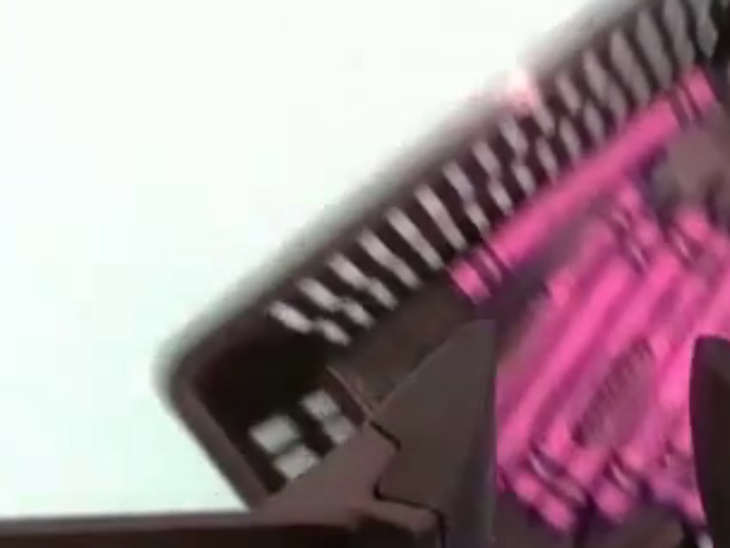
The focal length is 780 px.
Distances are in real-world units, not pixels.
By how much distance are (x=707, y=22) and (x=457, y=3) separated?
2.45 inches

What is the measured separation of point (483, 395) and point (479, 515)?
0.015 metres

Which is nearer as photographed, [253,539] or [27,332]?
[253,539]

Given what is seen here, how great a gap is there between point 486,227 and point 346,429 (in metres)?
0.055

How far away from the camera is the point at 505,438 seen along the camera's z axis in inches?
6.92

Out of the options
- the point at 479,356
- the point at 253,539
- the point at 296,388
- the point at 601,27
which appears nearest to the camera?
the point at 253,539

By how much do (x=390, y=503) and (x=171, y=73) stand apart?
0.523 feet

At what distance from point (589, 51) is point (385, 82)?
6.3cm

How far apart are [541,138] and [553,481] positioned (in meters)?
0.077

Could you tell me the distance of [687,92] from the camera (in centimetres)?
17.4

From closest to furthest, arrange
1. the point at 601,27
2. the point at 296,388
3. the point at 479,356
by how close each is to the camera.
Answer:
1. the point at 479,356
2. the point at 601,27
3. the point at 296,388

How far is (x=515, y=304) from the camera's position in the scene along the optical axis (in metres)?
0.180

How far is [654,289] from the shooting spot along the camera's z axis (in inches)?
6.82

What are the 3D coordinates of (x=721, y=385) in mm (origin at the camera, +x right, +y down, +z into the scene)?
(40, 13, 83)

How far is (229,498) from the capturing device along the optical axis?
193 mm

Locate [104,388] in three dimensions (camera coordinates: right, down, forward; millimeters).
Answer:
(-59, 26, 199)

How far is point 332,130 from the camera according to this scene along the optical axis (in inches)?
7.61

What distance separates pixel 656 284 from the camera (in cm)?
17.3

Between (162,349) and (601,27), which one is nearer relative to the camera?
(601,27)

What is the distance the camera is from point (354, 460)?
0.072 m

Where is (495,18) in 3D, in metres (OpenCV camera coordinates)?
(0.032, -0.063, 0.188)

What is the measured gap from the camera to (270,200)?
195mm

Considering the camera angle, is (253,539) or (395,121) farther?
(395,121)
